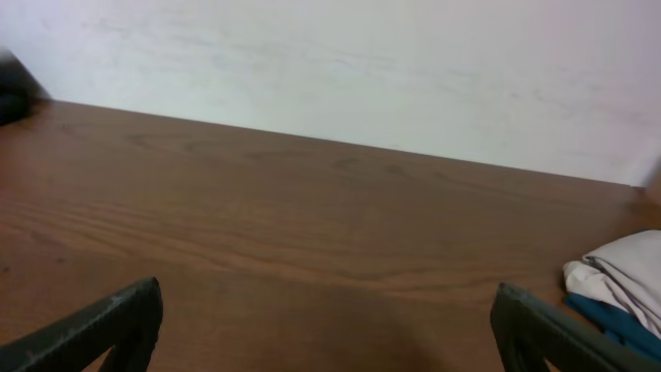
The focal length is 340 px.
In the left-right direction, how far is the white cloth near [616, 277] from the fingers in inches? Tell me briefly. 10.8 in right or so.
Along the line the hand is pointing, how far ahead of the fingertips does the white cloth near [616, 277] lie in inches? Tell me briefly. Around 7.1 in forward.
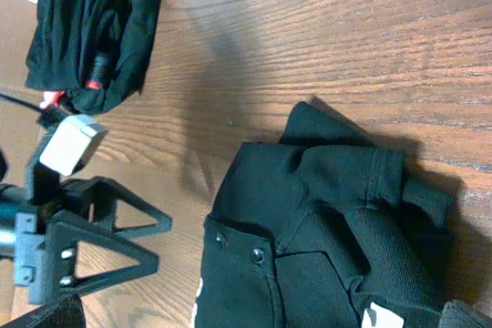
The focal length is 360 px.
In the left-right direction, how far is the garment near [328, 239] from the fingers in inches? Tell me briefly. 1.8 in right or so.
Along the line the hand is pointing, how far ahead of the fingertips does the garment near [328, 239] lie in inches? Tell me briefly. Around 5.6 in forward.
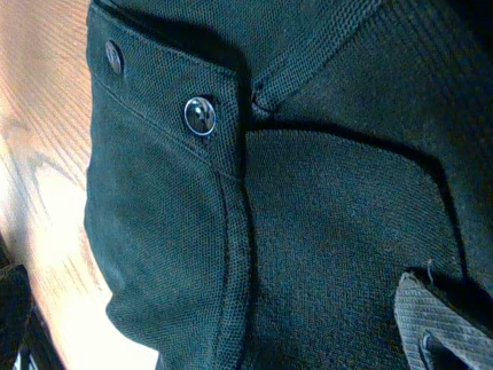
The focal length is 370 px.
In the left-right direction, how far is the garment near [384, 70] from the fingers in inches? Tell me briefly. 1.3 in right or so.
